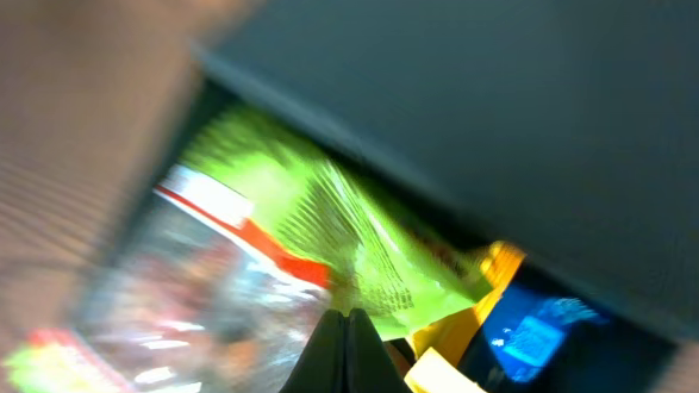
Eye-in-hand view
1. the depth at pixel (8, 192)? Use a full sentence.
Pixel (8, 192) lies at roughly 265 millimeters from the camera.
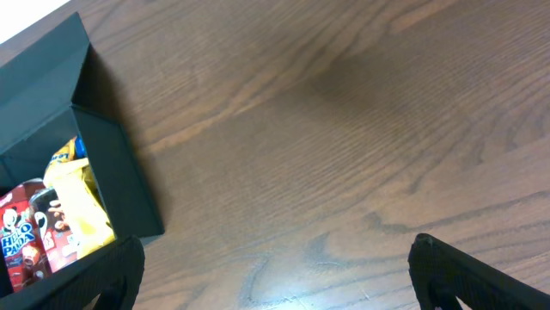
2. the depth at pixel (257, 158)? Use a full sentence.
Pixel (257, 158) lies at roughly 351 millimeters from the camera.
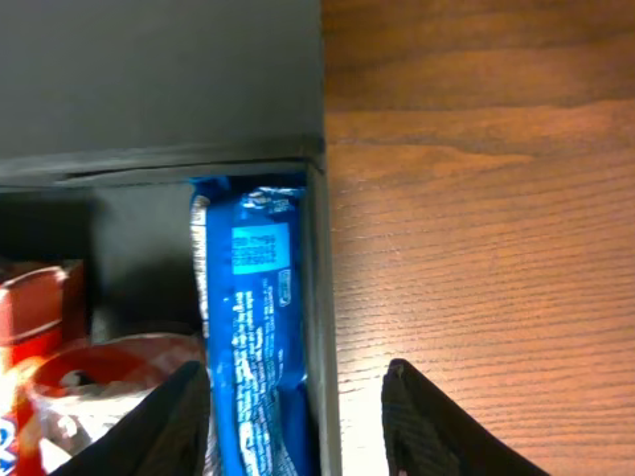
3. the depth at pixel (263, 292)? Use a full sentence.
Pixel (263, 292) lies at roughly 158 millimeters from the camera.
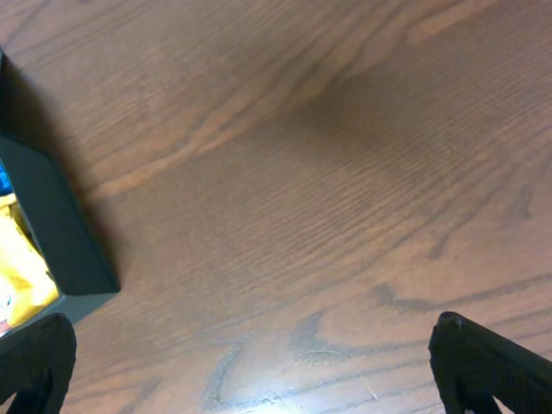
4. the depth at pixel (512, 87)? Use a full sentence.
Pixel (512, 87) lies at roughly 327 millimeters from the camera.
